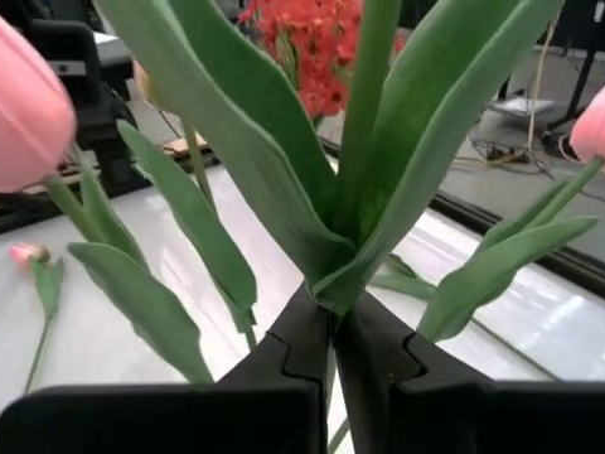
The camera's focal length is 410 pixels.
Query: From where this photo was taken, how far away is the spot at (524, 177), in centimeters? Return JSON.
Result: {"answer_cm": 243.7}
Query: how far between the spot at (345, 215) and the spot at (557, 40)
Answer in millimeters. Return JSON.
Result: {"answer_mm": 3707}
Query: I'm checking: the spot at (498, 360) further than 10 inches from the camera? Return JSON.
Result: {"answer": true}
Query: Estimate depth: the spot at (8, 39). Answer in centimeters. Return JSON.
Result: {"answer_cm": 8.1}
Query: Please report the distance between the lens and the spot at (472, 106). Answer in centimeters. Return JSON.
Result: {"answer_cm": 7.4}
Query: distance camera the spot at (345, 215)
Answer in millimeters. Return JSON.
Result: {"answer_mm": 98}
